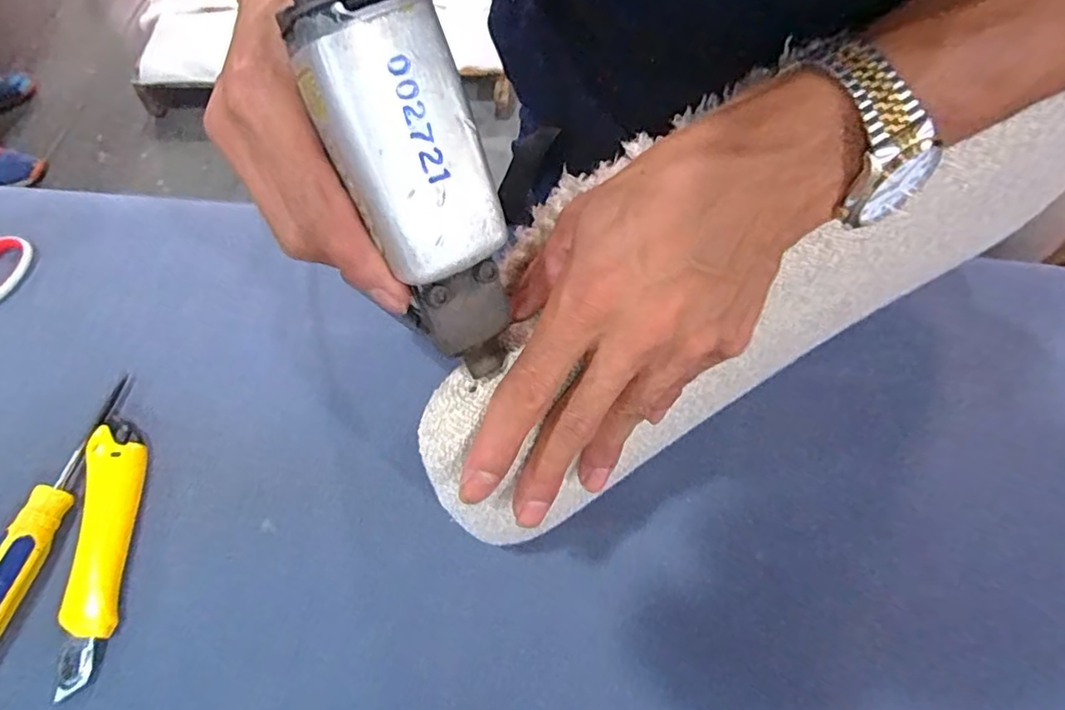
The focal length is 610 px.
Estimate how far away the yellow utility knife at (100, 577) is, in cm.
38.5
